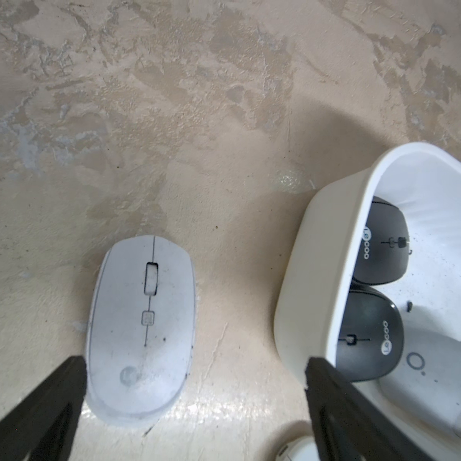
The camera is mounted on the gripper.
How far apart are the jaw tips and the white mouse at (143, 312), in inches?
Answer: 1.9in.
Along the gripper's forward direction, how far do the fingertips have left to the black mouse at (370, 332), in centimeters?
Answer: 5.7cm.
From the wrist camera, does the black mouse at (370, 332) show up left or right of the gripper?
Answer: Right.
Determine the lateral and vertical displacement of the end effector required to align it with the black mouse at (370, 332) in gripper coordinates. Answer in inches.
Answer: Right by 4.4in, down by 1.8in.
